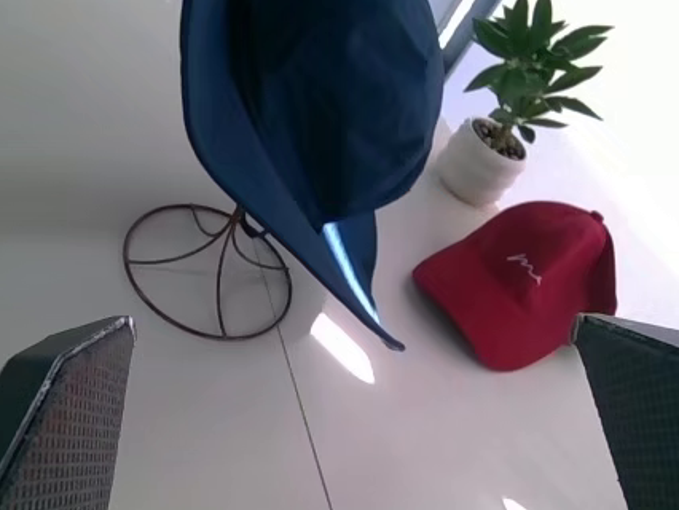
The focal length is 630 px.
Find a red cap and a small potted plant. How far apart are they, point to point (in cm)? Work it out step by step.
Red cap: at (517, 279), depth: about 67.7 cm
Small potted plant: at (510, 105), depth: about 80.3 cm
Offset in the image plane: about 23.1 cm
Depth offset = 80.3 - 67.7 = 12.6 cm
Distance = sqrt(offset in the image plane^2 + depth offset^2) = sqrt(23.1^2 + 12.6^2) = 26.3 cm
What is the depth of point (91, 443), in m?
0.08
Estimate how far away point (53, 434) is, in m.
0.07
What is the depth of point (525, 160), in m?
0.84
